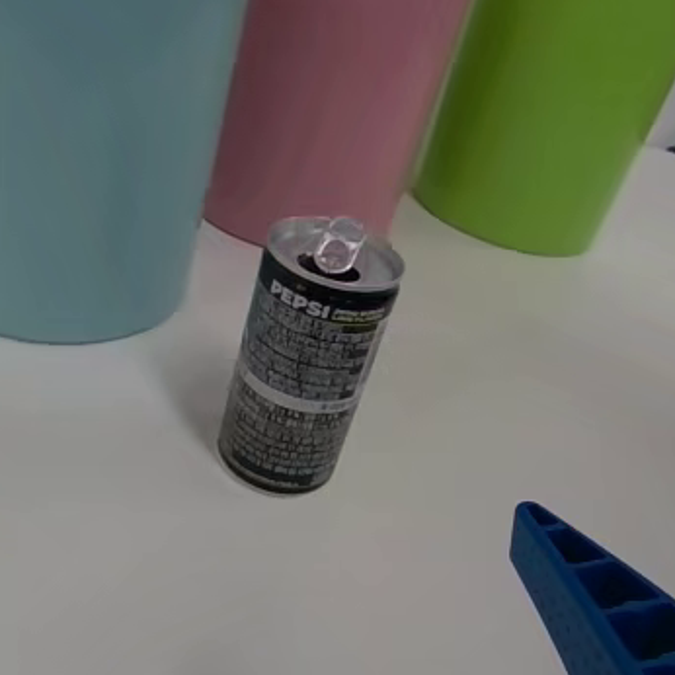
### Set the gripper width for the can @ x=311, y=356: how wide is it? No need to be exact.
around 5 cm

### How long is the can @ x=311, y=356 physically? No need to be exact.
around 11 cm

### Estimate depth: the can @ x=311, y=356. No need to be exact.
around 28 cm

